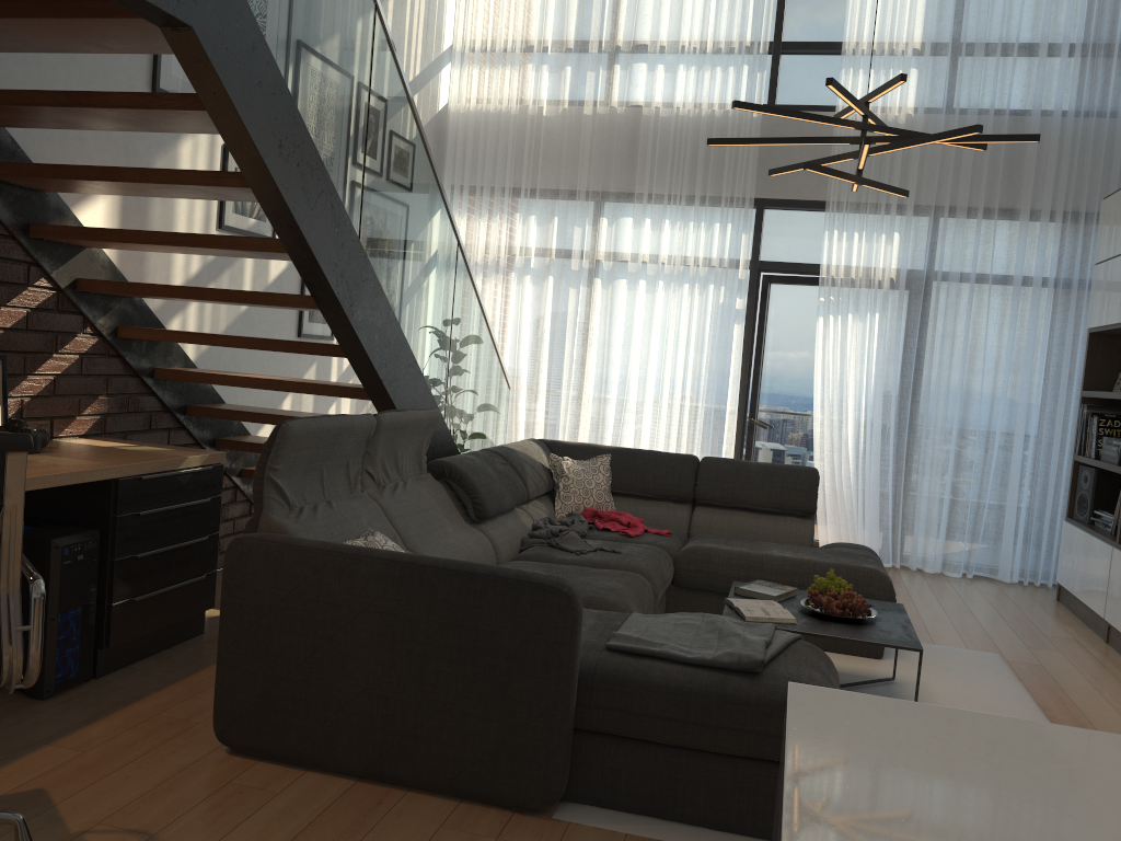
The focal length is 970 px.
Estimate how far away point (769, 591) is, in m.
3.98
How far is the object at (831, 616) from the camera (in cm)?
377.0
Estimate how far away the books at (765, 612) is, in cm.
368.7
